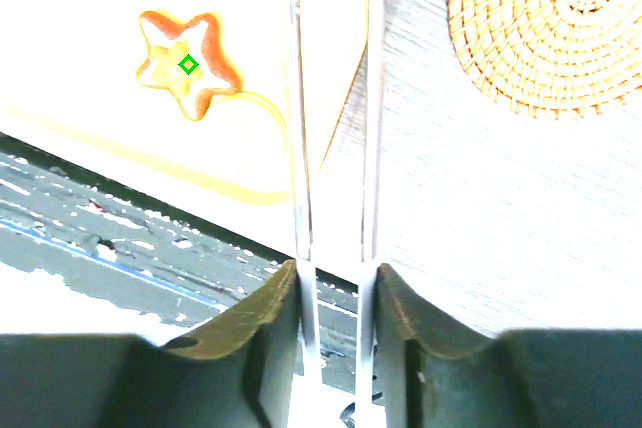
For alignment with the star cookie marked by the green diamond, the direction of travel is left.
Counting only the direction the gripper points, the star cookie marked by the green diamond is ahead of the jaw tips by 0.09 metres.
